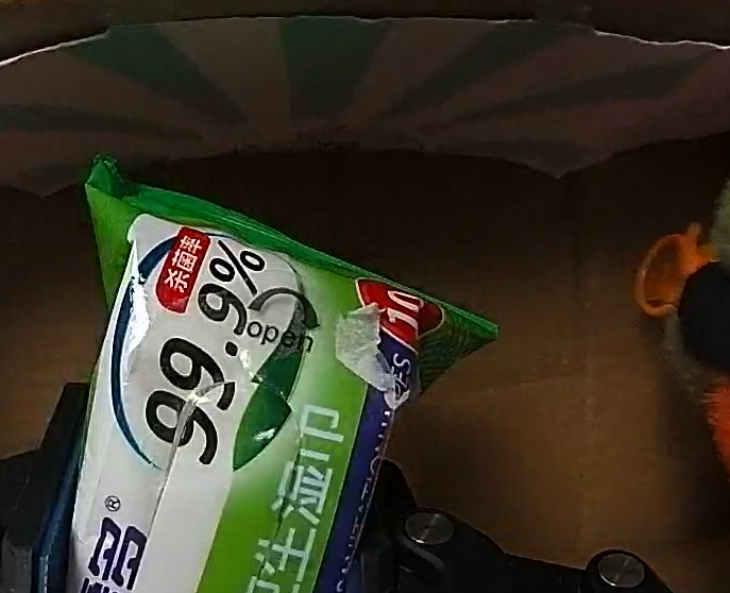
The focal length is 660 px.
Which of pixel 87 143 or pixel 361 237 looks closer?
pixel 87 143

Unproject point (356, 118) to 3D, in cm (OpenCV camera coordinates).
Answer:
(-0.1, -4.1, 14.7)

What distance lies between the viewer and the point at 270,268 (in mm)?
86

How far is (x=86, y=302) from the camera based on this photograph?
169mm

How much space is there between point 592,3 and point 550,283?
100 millimetres

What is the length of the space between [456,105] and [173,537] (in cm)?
10.8

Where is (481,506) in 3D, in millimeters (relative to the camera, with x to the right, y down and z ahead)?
(37, 62, 189)

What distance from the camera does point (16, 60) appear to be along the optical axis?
0.094 m

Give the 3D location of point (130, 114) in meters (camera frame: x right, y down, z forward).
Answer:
(-0.049, -0.039, 0.128)

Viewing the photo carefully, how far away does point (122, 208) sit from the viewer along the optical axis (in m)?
0.090

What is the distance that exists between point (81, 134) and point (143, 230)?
0.063 m

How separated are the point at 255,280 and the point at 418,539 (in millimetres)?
42

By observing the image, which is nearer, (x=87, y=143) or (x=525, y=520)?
(x=87, y=143)

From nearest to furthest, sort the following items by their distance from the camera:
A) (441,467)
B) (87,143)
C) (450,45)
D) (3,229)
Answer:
1. (450,45)
2. (87,143)
3. (3,229)
4. (441,467)

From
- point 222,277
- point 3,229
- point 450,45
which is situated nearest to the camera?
point 222,277

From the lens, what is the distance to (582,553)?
0.197 metres

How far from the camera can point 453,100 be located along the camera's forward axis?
13.9 cm

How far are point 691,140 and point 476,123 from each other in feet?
0.304

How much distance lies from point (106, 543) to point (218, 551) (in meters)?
0.015

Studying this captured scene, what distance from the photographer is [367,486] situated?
8.6cm

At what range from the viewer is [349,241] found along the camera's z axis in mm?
175

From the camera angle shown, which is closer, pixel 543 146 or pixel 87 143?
pixel 87 143

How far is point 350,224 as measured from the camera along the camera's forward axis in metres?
0.175
